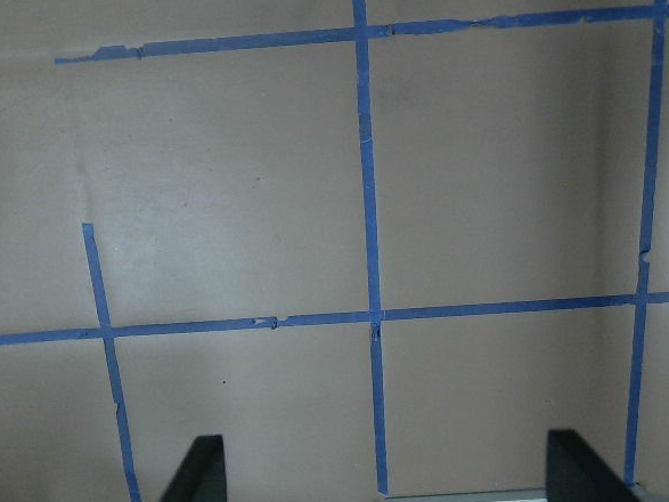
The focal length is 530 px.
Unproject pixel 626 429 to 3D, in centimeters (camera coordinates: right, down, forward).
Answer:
(27.7, 16.9, 49.6)

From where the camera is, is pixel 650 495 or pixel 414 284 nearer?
pixel 414 284

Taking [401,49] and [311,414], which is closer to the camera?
[401,49]

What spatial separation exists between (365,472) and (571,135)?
1.185 ft

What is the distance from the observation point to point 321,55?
0.427m

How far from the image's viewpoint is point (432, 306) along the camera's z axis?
47.3 centimetres

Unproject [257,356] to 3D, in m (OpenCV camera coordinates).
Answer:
(-0.071, 0.097, 0.488)

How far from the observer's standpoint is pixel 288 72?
430 millimetres

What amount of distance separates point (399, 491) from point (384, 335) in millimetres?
164

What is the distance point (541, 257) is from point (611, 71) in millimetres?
160

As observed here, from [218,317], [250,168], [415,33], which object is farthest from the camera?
[218,317]

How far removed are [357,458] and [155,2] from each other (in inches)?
17.20

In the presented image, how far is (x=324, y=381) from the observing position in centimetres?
49.2

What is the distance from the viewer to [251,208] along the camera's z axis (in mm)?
457

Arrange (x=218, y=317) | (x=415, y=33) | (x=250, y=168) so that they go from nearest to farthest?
(x=415, y=33), (x=250, y=168), (x=218, y=317)

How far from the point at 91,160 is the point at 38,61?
8.7 cm

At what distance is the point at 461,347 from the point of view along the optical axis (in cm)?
48.1

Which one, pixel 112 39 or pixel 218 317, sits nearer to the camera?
pixel 112 39

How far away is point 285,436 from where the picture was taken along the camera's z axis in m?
0.507

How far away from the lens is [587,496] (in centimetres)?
11.9

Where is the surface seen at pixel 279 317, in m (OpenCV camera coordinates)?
(-0.049, 0.060, 0.479)

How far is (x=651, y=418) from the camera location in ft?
1.616

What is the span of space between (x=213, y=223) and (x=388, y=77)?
191mm
